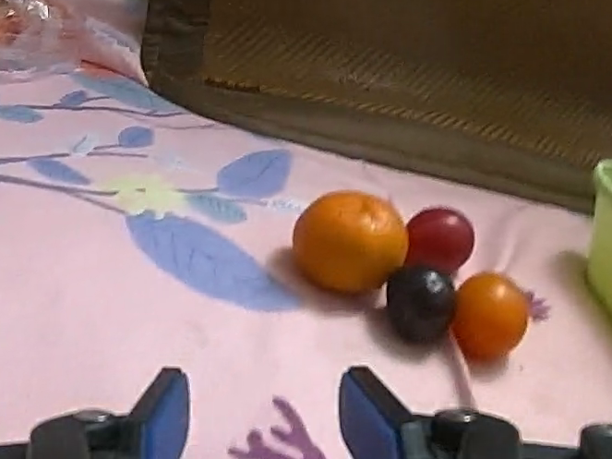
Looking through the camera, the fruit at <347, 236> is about 24.0 cm away.
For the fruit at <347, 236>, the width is 4.1 cm.
